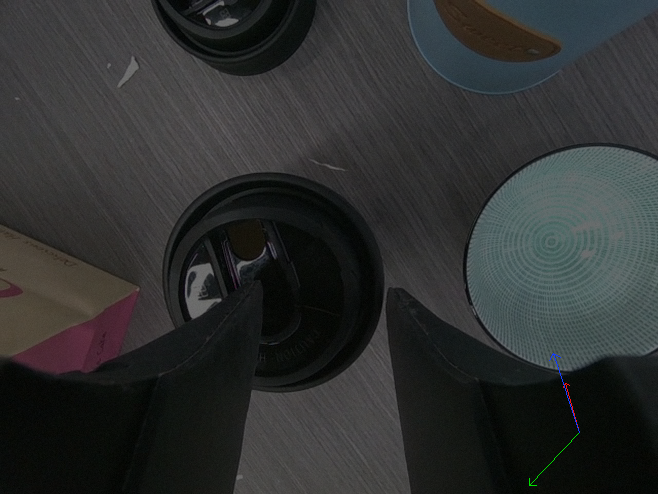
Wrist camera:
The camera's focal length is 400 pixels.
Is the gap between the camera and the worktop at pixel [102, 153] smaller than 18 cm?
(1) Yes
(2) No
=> 2
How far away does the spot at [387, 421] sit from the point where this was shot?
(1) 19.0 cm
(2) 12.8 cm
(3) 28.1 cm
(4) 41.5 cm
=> 3
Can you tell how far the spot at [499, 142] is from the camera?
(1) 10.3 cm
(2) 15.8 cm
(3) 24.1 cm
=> 3
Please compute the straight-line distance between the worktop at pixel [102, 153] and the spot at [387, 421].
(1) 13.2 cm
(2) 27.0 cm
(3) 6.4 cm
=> 2
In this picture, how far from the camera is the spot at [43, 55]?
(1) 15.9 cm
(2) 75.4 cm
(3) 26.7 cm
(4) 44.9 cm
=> 3
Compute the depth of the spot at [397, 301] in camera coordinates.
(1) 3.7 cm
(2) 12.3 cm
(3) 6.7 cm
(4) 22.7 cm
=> 2
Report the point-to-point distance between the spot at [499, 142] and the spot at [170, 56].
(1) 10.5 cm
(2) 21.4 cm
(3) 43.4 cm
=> 2
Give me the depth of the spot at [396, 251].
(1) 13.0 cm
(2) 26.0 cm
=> 2
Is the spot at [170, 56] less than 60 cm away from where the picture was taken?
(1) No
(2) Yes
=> 2
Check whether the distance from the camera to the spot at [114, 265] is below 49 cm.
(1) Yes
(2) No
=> 1
